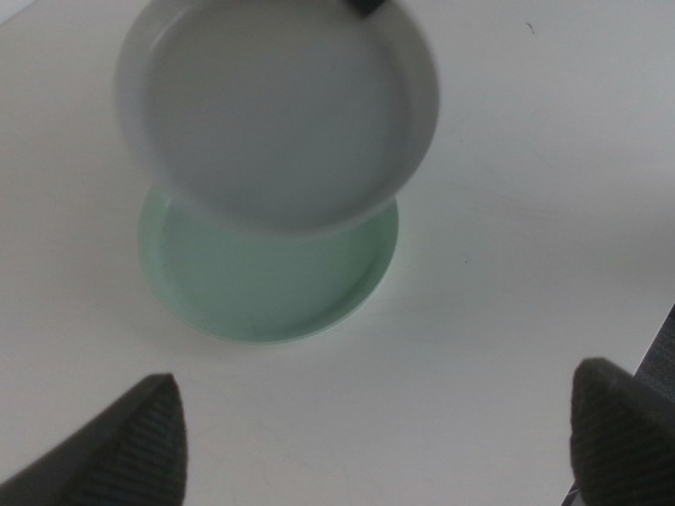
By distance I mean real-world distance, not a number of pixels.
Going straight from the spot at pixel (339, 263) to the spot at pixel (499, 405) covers 0.153m.
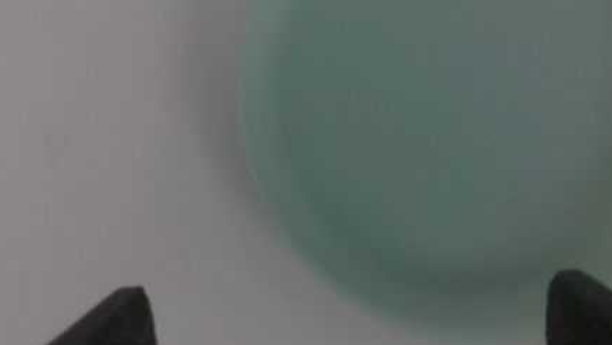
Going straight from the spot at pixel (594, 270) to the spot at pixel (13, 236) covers 0.244m.
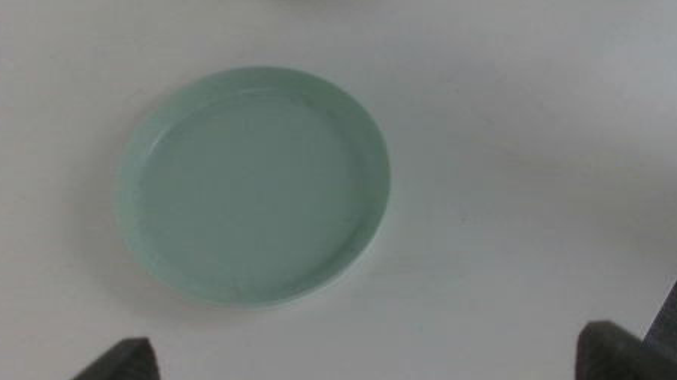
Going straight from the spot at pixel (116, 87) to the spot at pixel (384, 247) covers 0.254m.
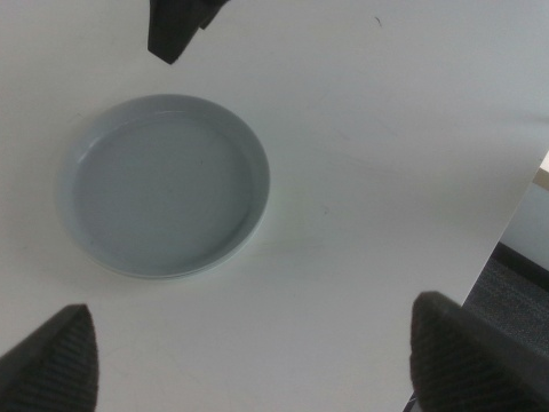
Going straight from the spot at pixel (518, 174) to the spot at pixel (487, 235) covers 0.078m.
